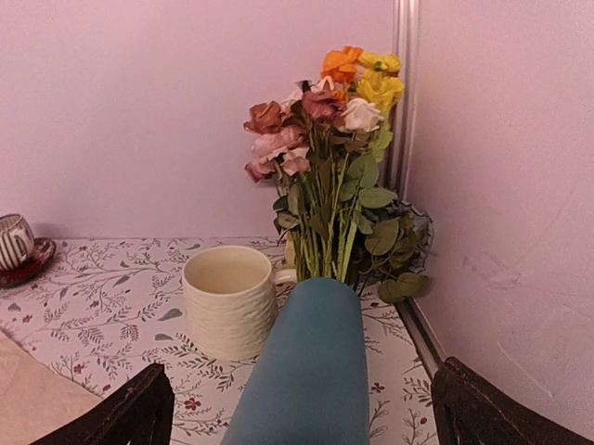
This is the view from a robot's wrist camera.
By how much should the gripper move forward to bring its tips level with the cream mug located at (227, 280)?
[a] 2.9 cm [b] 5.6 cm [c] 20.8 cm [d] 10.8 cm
[c]

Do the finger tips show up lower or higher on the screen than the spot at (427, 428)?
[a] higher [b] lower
[a]

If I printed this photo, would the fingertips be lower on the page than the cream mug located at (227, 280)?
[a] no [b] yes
[b]

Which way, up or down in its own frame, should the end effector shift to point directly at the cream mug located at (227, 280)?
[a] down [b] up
[a]

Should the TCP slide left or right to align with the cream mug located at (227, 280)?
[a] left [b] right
[a]

